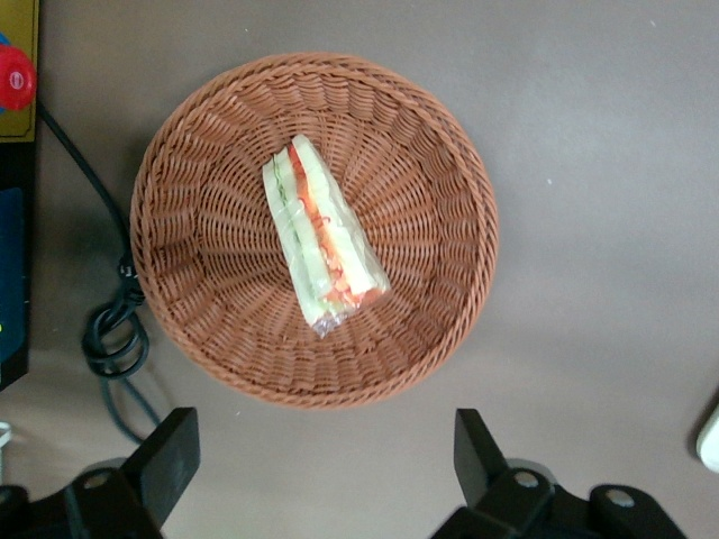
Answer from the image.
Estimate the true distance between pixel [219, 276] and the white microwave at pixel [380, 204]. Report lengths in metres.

Not found.

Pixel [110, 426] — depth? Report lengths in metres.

0.469 meters.

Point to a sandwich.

[324, 250]

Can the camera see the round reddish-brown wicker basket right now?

Yes.

